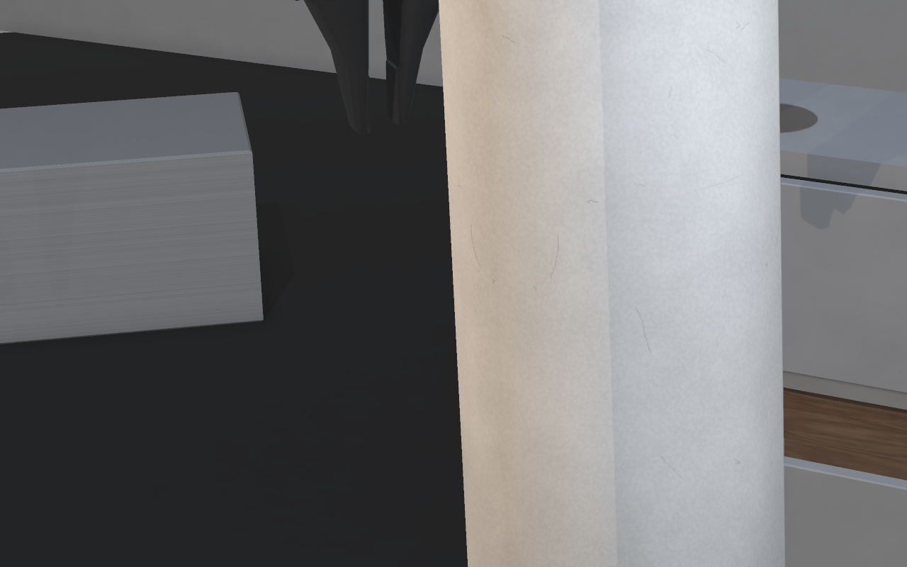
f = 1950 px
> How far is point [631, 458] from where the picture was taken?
0.4 meters
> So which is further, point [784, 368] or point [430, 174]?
Point [430, 174]
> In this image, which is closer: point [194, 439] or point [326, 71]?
Point [194, 439]
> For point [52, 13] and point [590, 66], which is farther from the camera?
Point [52, 13]
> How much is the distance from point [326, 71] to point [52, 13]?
0.8 meters
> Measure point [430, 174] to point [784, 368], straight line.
2.4 meters
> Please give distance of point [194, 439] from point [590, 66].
2.4 meters
